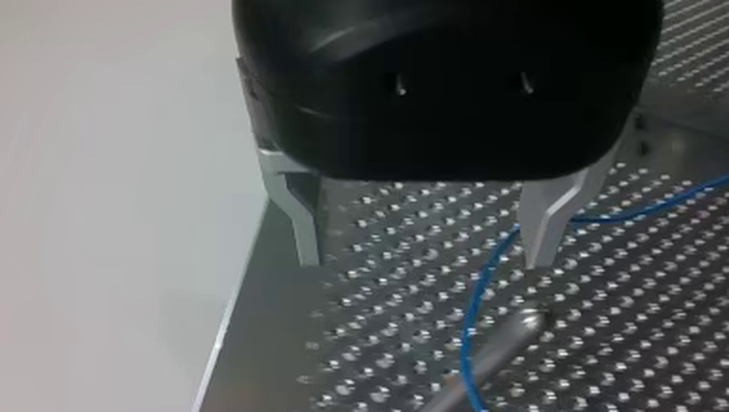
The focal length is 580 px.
1. Range to pixel x=697, y=242, in centimeters? Tell me briefly.
Roughly 44.0 cm.
2. Point to a metal post, then give the depth in centimeters. Write "not visible" for anything that's not in the picture.
x=492, y=355, 20.8 cm
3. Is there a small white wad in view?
No
4. I'd like the distance from the camera to pixel x=712, y=342. Report lengths in centimeters. Tell me briefly.
That's 38.7 cm.
